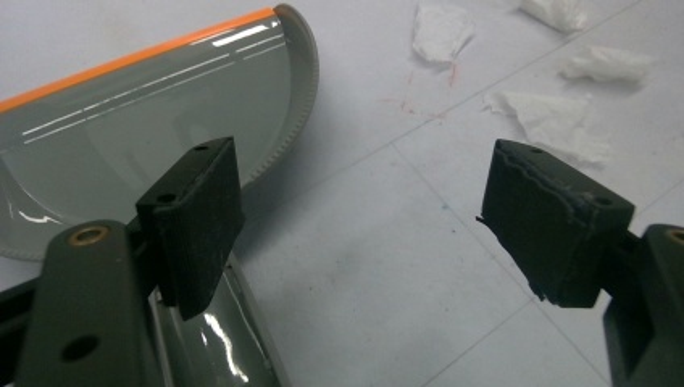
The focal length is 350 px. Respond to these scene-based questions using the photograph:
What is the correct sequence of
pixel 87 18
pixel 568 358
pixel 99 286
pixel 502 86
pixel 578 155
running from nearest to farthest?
1. pixel 99 286
2. pixel 568 358
3. pixel 578 155
4. pixel 502 86
5. pixel 87 18

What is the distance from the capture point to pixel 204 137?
179 millimetres

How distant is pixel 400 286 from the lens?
139 millimetres

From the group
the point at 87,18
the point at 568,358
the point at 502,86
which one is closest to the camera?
the point at 568,358

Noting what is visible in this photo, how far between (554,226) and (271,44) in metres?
0.184

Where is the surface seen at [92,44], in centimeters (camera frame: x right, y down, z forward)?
(-15.6, -9.4, 21.8)

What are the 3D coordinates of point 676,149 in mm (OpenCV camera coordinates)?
(159, -21, 164)

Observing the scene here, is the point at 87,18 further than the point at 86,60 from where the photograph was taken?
Yes

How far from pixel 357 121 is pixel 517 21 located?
0.125 metres

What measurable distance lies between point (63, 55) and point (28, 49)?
0.082ft

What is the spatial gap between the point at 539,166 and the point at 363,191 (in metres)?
0.084

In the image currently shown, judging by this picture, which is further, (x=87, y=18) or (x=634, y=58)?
(x=87, y=18)

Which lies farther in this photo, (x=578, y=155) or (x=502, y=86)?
(x=502, y=86)

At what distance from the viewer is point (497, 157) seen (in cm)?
9.7

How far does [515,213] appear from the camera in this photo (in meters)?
0.092

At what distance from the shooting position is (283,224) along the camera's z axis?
6.05 inches

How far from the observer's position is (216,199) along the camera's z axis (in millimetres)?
90

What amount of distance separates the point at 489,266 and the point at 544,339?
0.031 metres

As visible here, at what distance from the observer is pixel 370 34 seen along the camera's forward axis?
0.213 metres

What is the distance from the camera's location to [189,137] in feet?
0.591

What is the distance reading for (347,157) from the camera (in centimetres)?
17.0

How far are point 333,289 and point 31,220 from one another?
5.61 inches

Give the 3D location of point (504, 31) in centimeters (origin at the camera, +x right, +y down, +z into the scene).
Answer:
(9.9, -9.7, 20.9)
